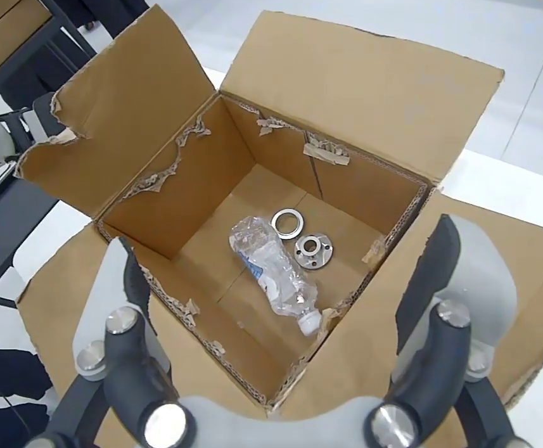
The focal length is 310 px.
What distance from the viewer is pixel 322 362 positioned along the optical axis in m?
0.238

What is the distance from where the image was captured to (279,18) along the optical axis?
1.279 feet

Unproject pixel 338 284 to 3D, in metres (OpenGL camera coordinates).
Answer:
(0.090, -0.083, -0.408)

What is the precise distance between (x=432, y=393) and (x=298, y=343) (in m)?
0.354

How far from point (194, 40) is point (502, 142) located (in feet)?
5.855

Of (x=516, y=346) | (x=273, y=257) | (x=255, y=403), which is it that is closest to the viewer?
(x=516, y=346)

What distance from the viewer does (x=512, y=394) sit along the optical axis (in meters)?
0.178

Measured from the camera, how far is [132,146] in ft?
1.236

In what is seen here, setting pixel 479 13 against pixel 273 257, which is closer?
pixel 273 257

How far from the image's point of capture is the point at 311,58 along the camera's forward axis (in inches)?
13.84

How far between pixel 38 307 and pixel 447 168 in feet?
1.413

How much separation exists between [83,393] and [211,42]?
2091 millimetres

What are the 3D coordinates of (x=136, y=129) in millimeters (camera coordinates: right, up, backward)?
(-160, 110, -372)

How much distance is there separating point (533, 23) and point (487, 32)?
0.679 feet

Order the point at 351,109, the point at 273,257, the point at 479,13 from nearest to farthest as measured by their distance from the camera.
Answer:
the point at 351,109, the point at 273,257, the point at 479,13

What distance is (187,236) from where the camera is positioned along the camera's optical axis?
0.499 m

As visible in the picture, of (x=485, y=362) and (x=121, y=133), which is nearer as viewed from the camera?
(x=485, y=362)

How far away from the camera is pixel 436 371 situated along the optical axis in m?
0.063

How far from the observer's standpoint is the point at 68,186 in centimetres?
35.1

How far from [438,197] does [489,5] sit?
1.799 metres

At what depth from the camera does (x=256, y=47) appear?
397mm

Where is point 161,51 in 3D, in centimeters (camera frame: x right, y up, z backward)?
(-12.8, 19.9, -35.1)

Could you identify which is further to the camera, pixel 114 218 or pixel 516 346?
pixel 114 218
